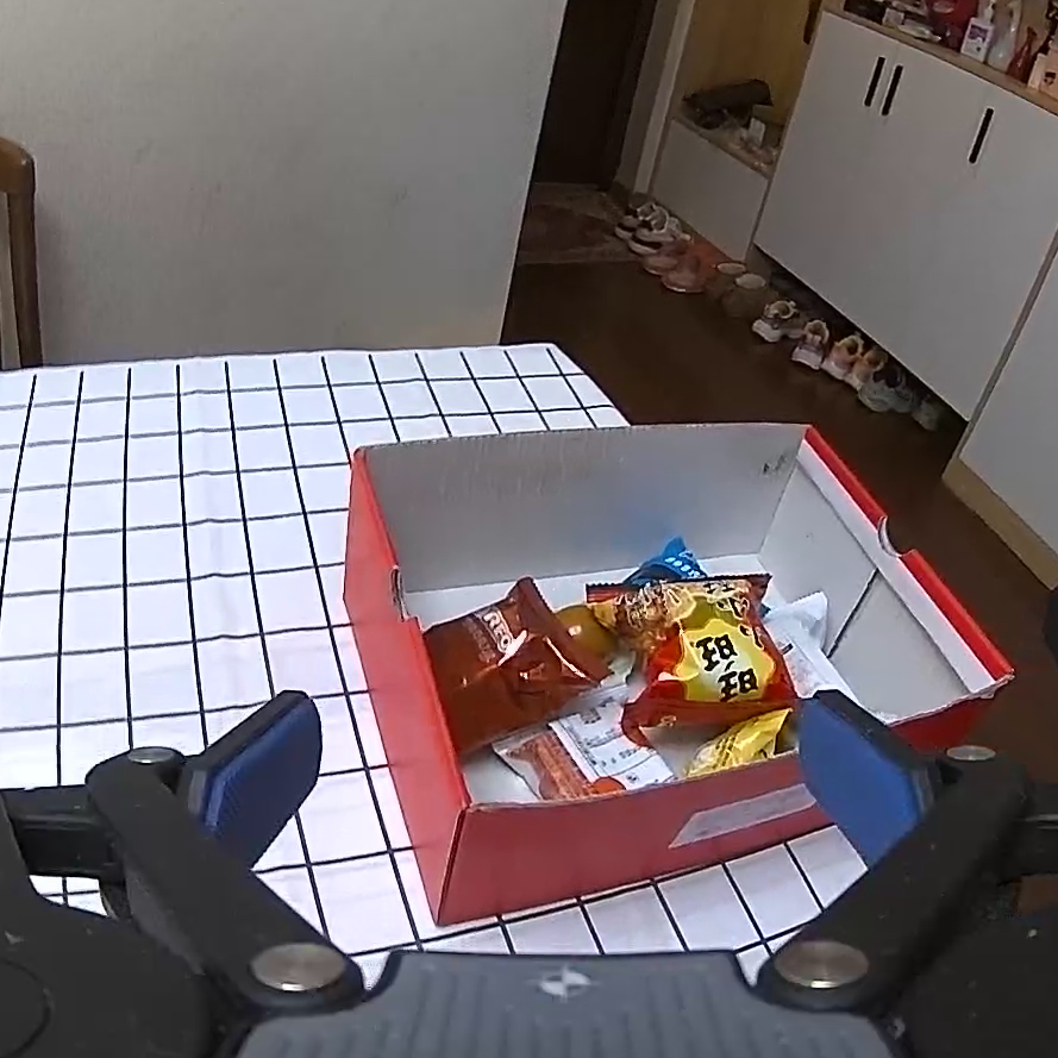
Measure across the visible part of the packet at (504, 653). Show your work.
True span ≈ 5.8 cm
Edges: (481, 608), (539, 720)
Span in the image = √((539 - 481)² + (720 - 608)²) = 126 px
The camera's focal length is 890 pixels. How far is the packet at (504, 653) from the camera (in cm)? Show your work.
Depth = focal length × true span / span in the image = 890 × 5.8 / 126 = 41.0 cm
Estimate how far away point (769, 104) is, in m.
2.791
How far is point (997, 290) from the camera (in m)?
1.846
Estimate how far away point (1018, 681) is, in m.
1.581
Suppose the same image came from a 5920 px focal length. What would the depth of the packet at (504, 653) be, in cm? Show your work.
Depth = focal length × true span / span in the image = 5920 × 5.8 / 126 = 272.5 cm
